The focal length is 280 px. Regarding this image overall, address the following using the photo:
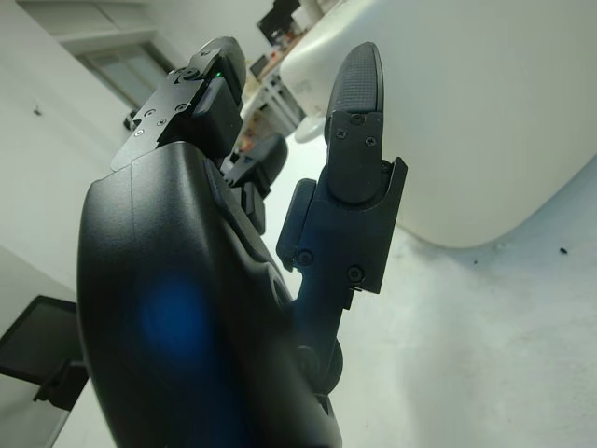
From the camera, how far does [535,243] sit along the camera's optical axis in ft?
0.517

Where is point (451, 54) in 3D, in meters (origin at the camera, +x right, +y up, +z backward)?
(0.070, 0.071, -0.120)

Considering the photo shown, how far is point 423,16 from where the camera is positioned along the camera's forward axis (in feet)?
0.370

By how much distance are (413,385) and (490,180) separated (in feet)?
0.390

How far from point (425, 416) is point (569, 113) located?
0.172m

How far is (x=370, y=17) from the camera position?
11.2 cm

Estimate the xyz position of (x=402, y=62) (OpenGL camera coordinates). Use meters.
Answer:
(0.048, 0.067, -0.120)

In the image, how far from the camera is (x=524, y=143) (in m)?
0.142

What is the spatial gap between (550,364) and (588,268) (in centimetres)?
5.3

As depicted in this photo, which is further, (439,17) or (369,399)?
(369,399)

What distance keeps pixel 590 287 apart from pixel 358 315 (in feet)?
0.417

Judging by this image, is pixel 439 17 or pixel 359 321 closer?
pixel 439 17

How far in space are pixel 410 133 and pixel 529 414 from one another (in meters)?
0.134

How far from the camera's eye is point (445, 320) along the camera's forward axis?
0.535 feet

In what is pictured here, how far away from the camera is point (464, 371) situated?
0.141 metres

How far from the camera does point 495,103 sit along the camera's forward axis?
13.1 centimetres

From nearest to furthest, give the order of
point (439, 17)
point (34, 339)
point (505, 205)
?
point (439, 17) → point (505, 205) → point (34, 339)

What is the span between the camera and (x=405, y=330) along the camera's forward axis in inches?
6.87

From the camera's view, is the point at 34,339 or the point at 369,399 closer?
the point at 369,399

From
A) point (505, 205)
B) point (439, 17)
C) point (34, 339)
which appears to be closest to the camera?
point (439, 17)

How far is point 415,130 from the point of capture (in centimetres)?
13.3

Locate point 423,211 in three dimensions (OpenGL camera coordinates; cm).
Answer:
(7.9, 0.3, -16.5)

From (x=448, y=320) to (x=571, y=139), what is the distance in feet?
0.393
